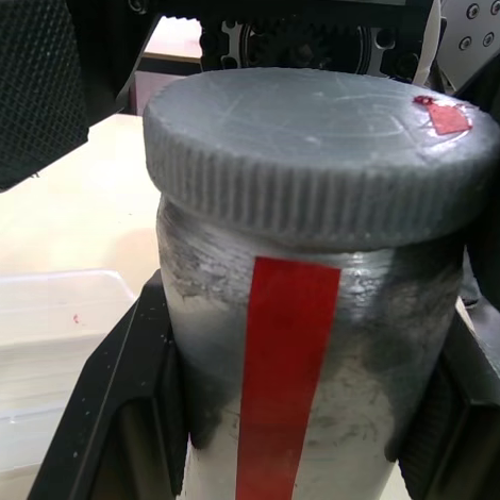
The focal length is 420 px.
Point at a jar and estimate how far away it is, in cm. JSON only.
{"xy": [312, 383], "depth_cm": 5.7}
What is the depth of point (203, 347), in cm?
6.0
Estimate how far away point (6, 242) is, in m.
0.371
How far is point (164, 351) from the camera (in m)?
0.063
